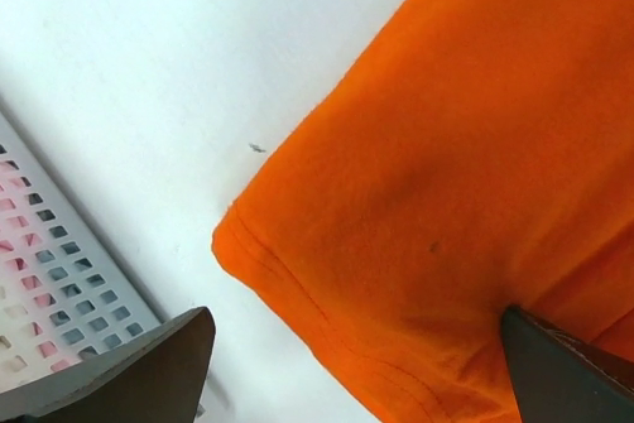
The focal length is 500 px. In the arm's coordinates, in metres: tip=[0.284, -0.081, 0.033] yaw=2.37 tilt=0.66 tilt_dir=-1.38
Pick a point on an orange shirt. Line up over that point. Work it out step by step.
Orange shirt: at (523, 140)
Going straight down, the gripper lands at: (358, 316)
Error right in the image ≈ 0.035 m
Error up in the image ≈ 0.055 m
Image right, in the arm's axes = (cos(yaw), sin(yaw)) = (cos(2.37), sin(2.37)) = (-0.717, 0.697)
Image up, in the arm's axes = (-sin(yaw), cos(yaw)) = (-0.697, -0.717)
Move = error right × image right + error up × image up = 0.035 × (-0.717, 0.697) + 0.055 × (-0.697, -0.717) = (-0.063, -0.015) m
Target = tip + move = (0.284, -0.081) + (-0.063, -0.015) = (0.221, -0.096) m
Length of the move = √((-0.063)² + (-0.015)²) = 0.065 m
Already lined up (within 0.02 m)? 0.065 ≥ 0.02, so no
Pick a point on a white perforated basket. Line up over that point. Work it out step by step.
White perforated basket: at (18, 241)
Going straight down, the gripper lands at: (358, 316)
Error right in the image ≈ -0.173 m
Error up in the image ≈ -0.015 m, after correcting for the viewing angle (in raw pixels, the point is above the landing spot)
Image right, in the arm's axes = (cos(yaw), sin(yaw)) = (cos(2.37), sin(2.37)) = (-0.717, 0.697)
Image up, in the arm's axes = (-sin(yaw), cos(yaw)) = (-0.697, -0.717)
Move = error right × image right + error up × image up = -0.173 × (-0.717, 0.697) + (-0.015) × (-0.697, -0.717) = (0.134, -0.110) m
Target = tip + move = (0.284, -0.081) + (0.134, -0.110) = (0.418, -0.191) m
Length of the move = √(0.134² + (-0.110)²) = 0.173 m
Already lined up (within 0.02 m)? 0.173 ≥ 0.02, so no
